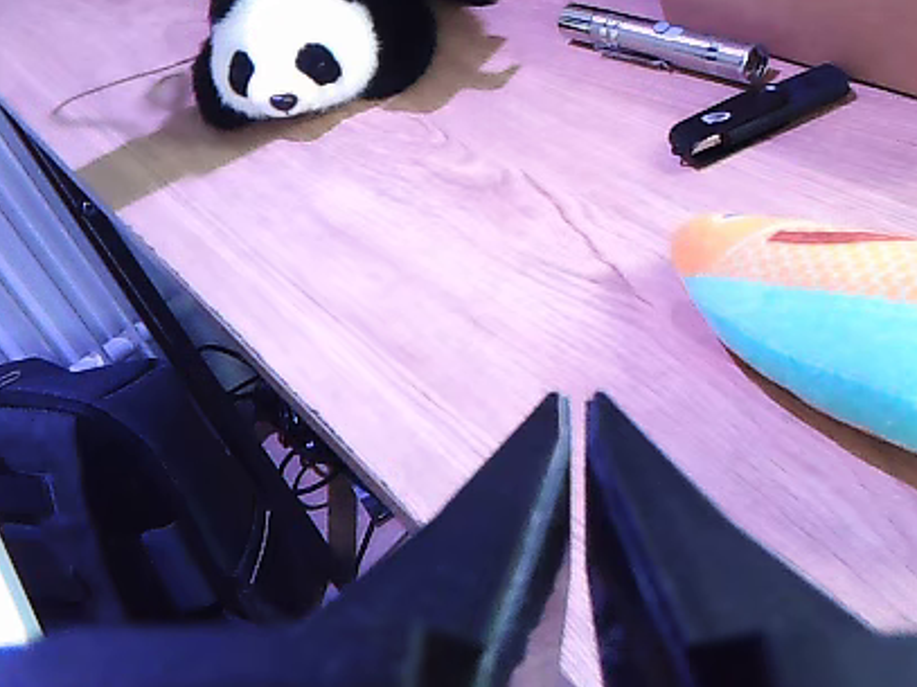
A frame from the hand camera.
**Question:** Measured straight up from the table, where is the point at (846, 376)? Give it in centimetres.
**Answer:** 3.3

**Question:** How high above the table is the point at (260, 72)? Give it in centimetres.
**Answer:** 3.3

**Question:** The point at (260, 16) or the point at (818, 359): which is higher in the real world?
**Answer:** point at (260, 16)

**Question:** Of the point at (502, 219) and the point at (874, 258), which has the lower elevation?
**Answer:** point at (502, 219)

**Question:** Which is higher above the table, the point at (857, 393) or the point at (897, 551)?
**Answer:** point at (857, 393)

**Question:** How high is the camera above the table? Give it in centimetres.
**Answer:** 22.0

